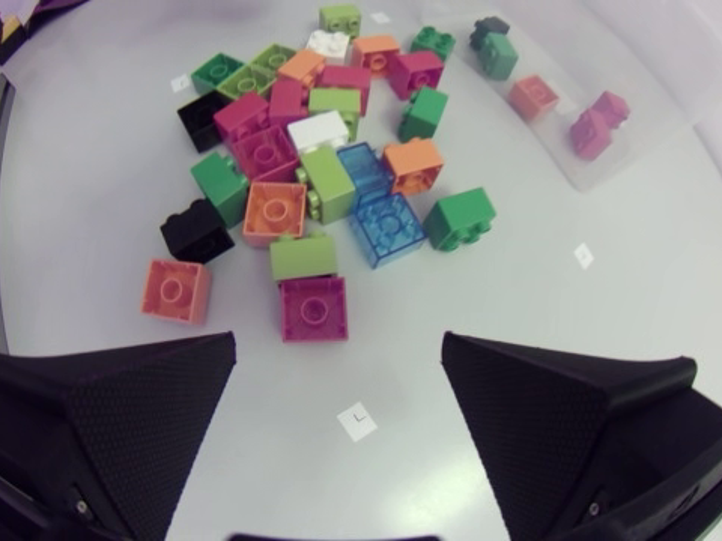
Q: How far is the surface at (x=131, y=242) from where the picture was taken, in millimeters? Format: JSON
A: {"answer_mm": 184}
Q: How far is the surface at (x=427, y=281) from where the picture was taken, in millimeters? Format: JSON
A: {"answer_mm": 198}
Q: How far is the surface at (x=328, y=317) from where the picture was taken, in millimeters? Format: JSON
A: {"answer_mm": 171}
